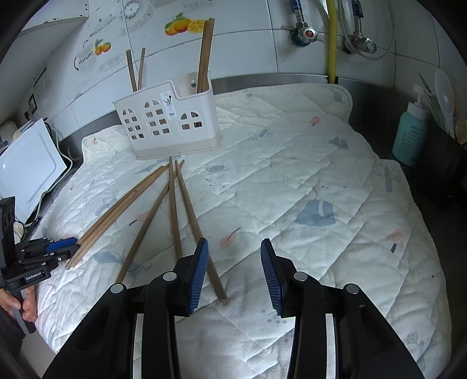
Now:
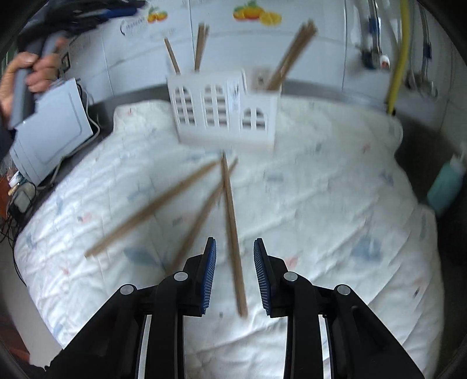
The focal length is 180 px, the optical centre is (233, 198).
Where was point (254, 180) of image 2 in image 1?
[197, 175]
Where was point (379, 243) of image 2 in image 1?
[331, 205]
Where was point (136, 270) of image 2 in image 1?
[103, 270]
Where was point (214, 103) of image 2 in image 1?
[155, 116]
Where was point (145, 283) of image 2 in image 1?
[109, 278]
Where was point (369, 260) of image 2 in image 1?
[320, 223]
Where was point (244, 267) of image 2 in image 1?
[185, 249]
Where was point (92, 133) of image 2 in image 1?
[66, 167]
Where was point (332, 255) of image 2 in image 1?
[274, 225]
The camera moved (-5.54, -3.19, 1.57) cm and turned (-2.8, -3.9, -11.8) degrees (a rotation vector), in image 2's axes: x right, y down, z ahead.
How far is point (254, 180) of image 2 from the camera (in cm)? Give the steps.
Match in image 1: (197, 175)
Lens distortion: small
Corrected for the turn = (197, 175) rotated by (2.8, 3.9, 11.8) degrees = (216, 161)
Parallax in x = 216 - 254 = -38 px
Pixels from centre = 216 - 233 = -17 px
Depth = (focal length × move right - pixels from centre × move ahead) / parallax = (180 × (-5.54) - (-17) × 1.57) / (-38) = (-997.2 - (-26.69)) / (-38) = -970.51 / (-38) = 25.5 cm
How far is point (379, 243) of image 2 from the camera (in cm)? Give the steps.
Match in image 1: (331, 205)
Lens distortion: too large to triangulate
Depth by eye ≈ 15.7 cm
